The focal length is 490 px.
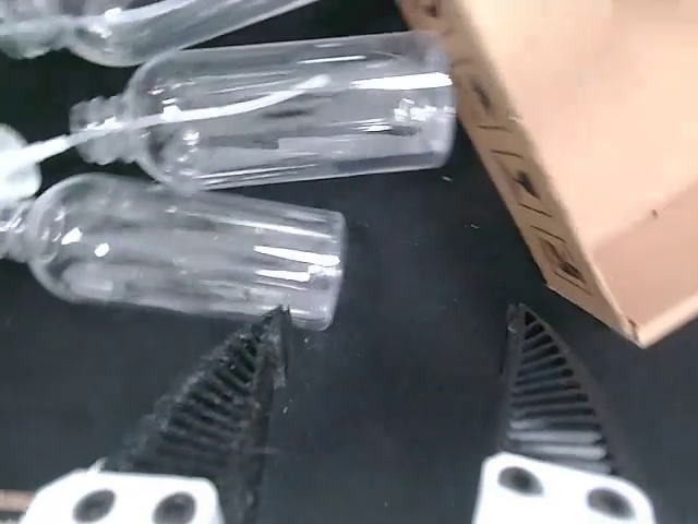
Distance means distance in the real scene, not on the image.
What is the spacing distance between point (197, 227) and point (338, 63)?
0.07 meters

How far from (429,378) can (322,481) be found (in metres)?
0.07

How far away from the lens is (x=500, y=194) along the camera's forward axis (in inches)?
7.79

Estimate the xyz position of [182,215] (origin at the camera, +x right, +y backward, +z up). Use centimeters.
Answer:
(-5.8, -18.0, 1.6)

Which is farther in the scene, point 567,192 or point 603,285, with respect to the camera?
point 567,192

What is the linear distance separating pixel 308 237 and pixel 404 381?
0.260ft

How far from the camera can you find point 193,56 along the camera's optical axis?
162 millimetres

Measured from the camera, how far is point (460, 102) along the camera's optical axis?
17.5cm

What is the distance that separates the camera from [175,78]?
15.9 centimetres

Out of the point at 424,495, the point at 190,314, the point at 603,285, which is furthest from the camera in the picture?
the point at 424,495

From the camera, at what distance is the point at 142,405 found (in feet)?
0.66

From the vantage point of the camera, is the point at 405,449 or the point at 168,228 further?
the point at 405,449

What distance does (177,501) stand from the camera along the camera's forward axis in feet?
0.23

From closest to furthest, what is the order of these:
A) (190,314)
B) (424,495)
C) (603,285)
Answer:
(603,285), (190,314), (424,495)

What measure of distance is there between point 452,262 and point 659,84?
0.11 m

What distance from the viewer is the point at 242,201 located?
0.18 metres

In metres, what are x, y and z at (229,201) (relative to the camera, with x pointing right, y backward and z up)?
(-0.042, -0.181, 0.021)

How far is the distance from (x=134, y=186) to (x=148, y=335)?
0.06m

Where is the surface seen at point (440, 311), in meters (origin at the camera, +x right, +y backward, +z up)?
(0.041, -0.209, -0.022)

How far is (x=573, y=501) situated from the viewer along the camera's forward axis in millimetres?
74

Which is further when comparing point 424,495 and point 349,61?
point 424,495

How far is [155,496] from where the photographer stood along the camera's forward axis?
0.229 feet
